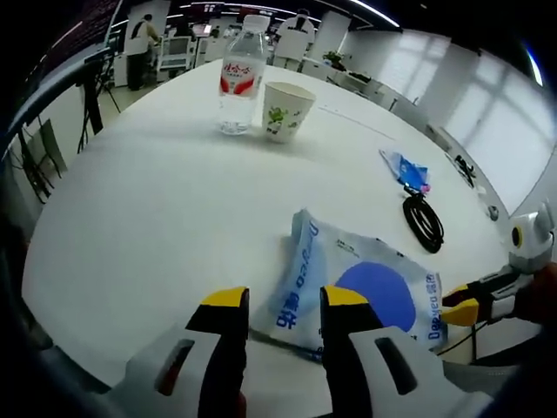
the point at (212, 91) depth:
34.3 centimeters
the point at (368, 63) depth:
328.7 centimeters
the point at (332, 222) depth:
19.8 centimeters
